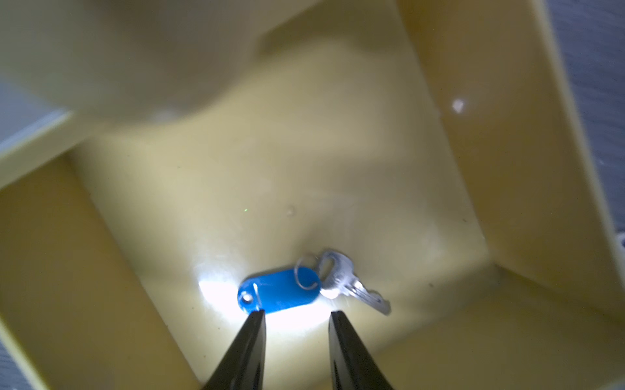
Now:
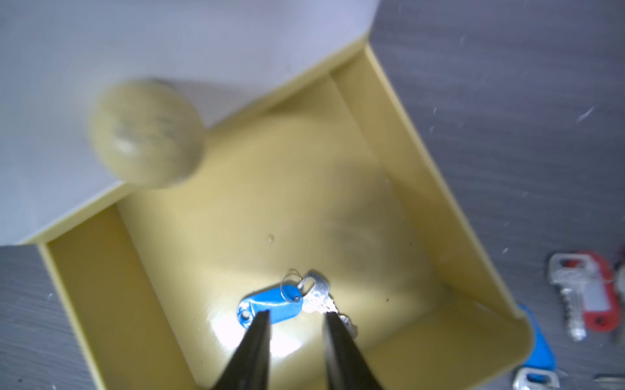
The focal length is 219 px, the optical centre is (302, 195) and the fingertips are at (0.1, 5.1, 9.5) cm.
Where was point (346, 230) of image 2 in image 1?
[388, 203]
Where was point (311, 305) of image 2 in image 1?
[331, 288]
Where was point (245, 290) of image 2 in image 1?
[250, 269]
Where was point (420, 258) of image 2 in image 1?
[470, 235]
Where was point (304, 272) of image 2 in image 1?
[322, 251]
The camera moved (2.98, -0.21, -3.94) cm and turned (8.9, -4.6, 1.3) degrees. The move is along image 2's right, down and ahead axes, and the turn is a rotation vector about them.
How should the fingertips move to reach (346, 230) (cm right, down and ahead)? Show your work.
Match in image 1: (388, 203)
Lens distortion: small
Without the rotation = (388, 203) rotated by (-8.9, 4.6, -1.3) degrees = (411, 236)
Parallax in x = 411 − 346 = 65 px
Pixels from centre = 411 − 302 = 109 px
Depth = (focal length × move right − pixels from centre × move ahead) / parallax = (219 × 2.98 − 109 × (-3.94)) / 65 = (652.62 − (-429.46)) / 65 = 1082.08 / 65 = 16.6 cm
Right of the camera ≈ 3.3 cm
Down from the camera ≈ 2.5 cm
Offset = (right, down, depth) − fingertips = (3.3, 2.5, 16.6) − (0.1, 5.1, 9.5) = (3.2, -2.6, 7.1) cm
Between the fingers? no
